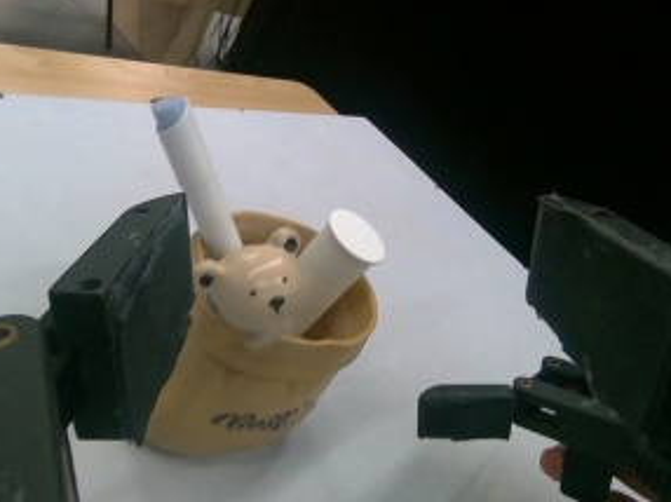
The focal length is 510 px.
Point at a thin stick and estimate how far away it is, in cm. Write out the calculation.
Position in the image: (195, 174)
Opposite edges: (178, 181), (215, 167)
Size in the image = √((215 − 178)² + (181 − 167)²) = 40 px
True size ≈ 1.3 cm
Depth = focal length × true size / size in the image = 510 × 1.3 / 40 = 16.6 cm
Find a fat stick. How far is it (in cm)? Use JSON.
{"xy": [341, 249], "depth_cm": 18.9}
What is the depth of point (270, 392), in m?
0.18
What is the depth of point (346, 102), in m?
1.42
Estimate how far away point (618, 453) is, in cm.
19.1
